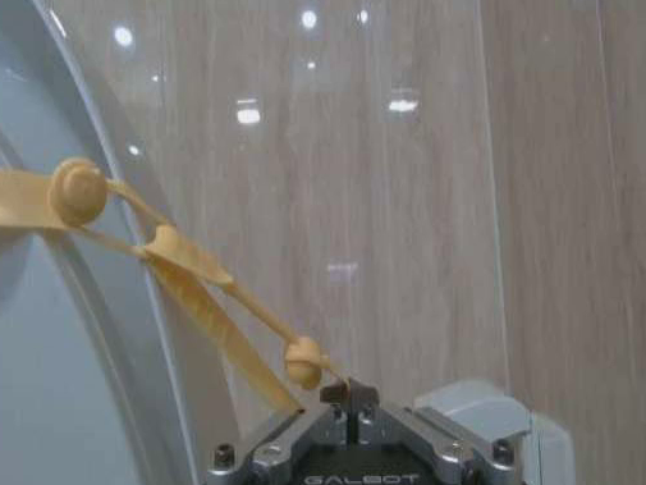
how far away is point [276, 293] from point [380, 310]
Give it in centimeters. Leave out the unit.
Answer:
15.0
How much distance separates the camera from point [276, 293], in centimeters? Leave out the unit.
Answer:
60.4
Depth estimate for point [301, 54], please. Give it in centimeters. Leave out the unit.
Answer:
64.1
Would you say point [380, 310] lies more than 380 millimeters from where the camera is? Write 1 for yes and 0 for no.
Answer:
1
